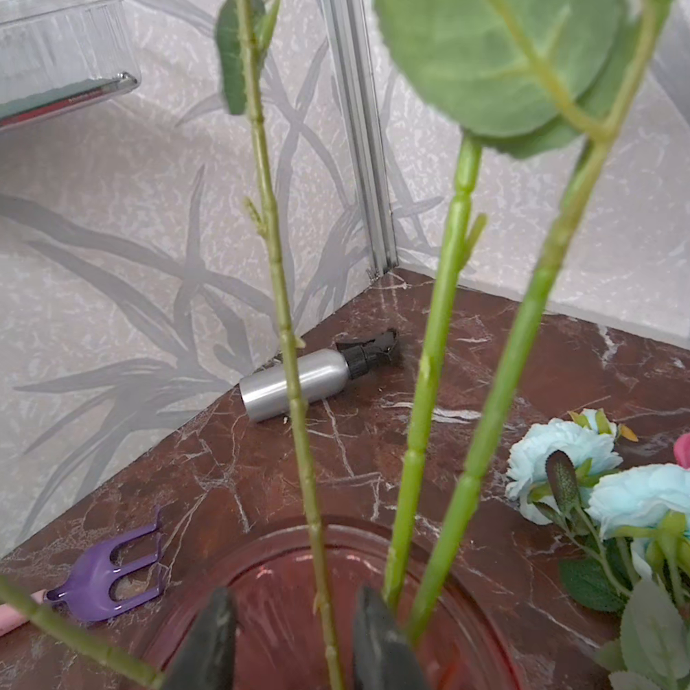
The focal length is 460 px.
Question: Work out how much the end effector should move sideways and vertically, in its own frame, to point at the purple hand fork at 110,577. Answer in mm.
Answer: left 150; down 263

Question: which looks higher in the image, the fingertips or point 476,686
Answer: the fingertips

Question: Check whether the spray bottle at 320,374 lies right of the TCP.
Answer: yes

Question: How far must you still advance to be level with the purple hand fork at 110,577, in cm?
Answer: 21.4

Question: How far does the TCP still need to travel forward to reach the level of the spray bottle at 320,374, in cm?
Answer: 35.8

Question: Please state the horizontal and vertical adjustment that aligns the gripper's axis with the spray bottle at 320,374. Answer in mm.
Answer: right 39; down 159

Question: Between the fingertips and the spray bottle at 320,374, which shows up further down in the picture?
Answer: the fingertips

